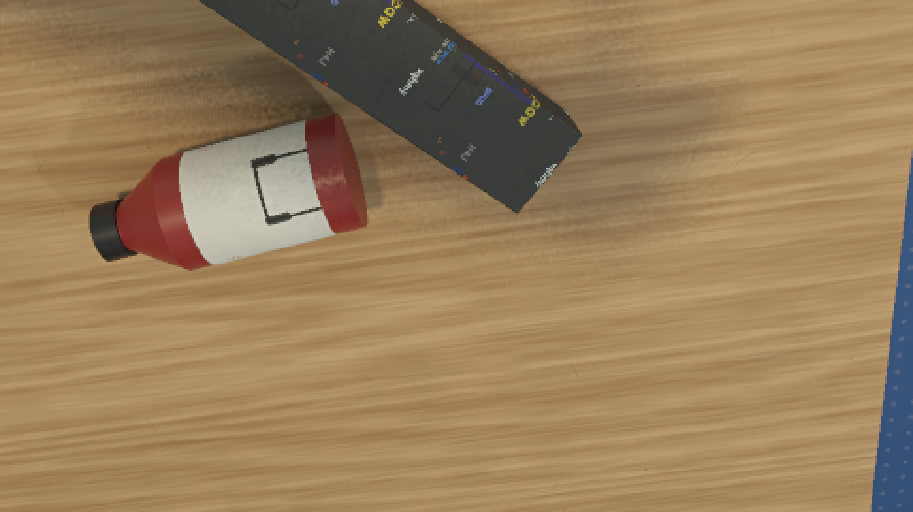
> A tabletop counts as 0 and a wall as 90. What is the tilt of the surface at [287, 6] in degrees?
0
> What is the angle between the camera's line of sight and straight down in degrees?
29
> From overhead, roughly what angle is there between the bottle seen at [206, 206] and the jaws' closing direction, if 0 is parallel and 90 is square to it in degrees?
17
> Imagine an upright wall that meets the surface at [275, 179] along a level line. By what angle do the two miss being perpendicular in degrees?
30
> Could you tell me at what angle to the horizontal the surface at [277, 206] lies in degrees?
5
